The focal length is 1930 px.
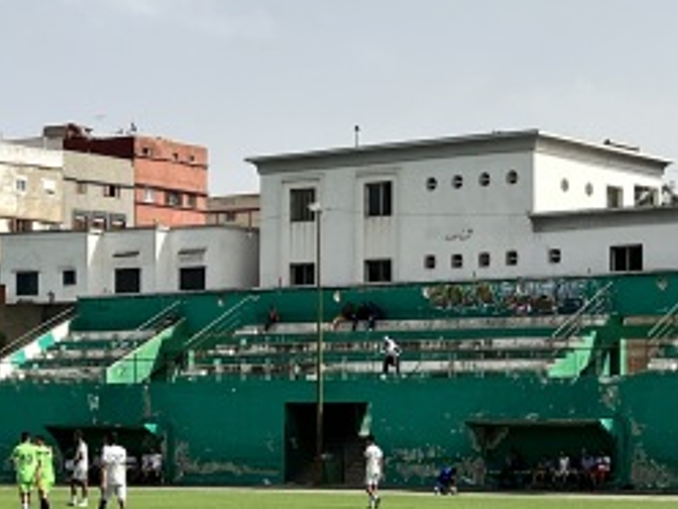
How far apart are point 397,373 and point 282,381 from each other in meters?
4.44

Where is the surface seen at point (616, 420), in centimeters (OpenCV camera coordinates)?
(958, 571, 6634)

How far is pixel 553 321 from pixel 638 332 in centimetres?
357

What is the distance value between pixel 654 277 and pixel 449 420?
10.6m

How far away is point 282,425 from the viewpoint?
73.8 metres

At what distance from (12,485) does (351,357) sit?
46.6 ft

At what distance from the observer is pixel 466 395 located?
69765mm

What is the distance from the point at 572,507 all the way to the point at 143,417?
99.0ft

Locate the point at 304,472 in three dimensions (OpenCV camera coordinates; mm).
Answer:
(-1320, 8426, 74794)

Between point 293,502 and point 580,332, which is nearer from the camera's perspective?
point 293,502

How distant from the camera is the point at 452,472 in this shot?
65008mm

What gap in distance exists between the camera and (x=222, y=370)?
79.3m

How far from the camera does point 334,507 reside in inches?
2021

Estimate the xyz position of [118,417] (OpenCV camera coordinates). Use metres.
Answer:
(-8.82, 6.54, 77.75)

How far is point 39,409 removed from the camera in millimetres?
79869

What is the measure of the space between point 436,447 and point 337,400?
4.72m

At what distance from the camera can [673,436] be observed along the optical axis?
6503 centimetres

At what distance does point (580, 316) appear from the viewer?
245 ft

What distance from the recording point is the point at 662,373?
6606 centimetres

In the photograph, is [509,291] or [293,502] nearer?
[293,502]
